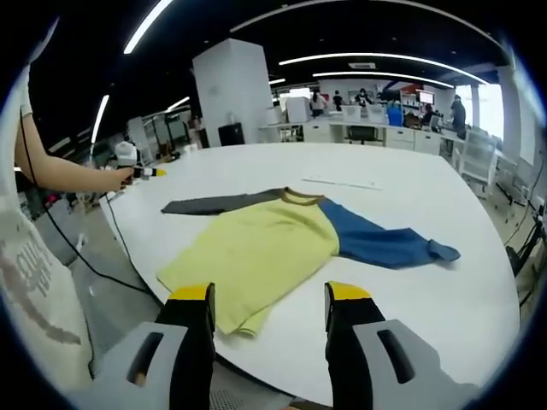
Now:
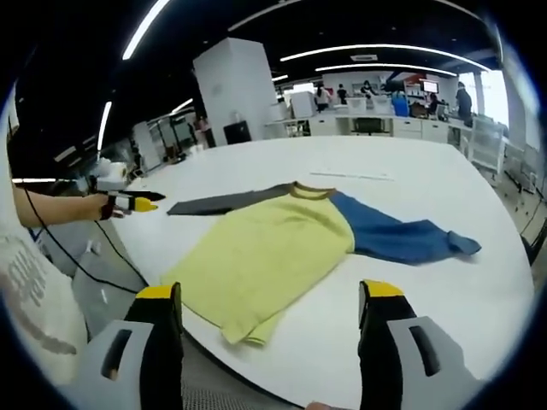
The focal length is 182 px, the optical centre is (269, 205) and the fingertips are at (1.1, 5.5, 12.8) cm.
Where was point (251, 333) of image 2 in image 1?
[242, 325]
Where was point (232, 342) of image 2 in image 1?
[225, 333]
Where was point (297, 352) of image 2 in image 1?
[285, 343]
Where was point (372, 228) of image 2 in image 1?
[356, 234]
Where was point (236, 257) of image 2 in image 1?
[228, 256]
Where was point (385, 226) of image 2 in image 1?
[368, 233]
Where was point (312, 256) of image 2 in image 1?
[299, 257]
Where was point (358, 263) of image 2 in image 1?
[340, 265]
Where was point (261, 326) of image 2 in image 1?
[251, 319]
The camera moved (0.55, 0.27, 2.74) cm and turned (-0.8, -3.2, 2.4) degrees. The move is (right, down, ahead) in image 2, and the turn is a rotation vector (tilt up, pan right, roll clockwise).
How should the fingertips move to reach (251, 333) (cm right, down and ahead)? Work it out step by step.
In image 1: (242, 325)
Lens distortion: too large to triangulate
Depth by eye ≈ 19.3 cm
Right of the camera ≈ -2.4 cm
Down from the camera ≈ 16.7 cm
Offset = (right, down, depth) - fingertips = (-2.4, 16.7, 19.3) - (1.1, 5.5, 12.8) = (-3.5, 11.2, 6.5) cm
If I closed now, would that point be between the fingertips? no
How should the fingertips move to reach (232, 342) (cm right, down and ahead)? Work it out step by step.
In image 1: (225, 333)
Lens distortion: too large to triangulate
Depth by eye ≈ 17.5 cm
Right of the camera ≈ -4.7 cm
Down from the camera ≈ 17.2 cm
Offset = (right, down, depth) - fingertips = (-4.7, 17.2, 17.5) - (1.1, 5.5, 12.8) = (-5.8, 11.7, 4.7) cm
If I closed now, would that point be between the fingertips? no
